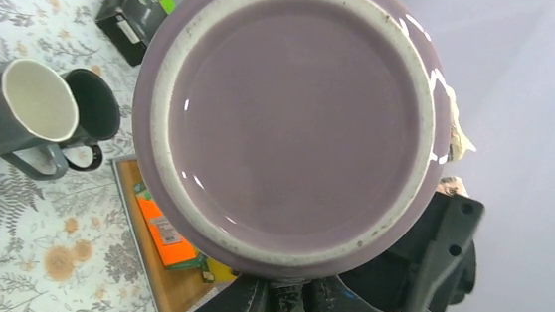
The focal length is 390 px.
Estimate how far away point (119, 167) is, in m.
0.622
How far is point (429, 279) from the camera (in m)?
0.197
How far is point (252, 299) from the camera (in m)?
0.094
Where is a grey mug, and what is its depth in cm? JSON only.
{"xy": [31, 110], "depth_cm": 40.1}
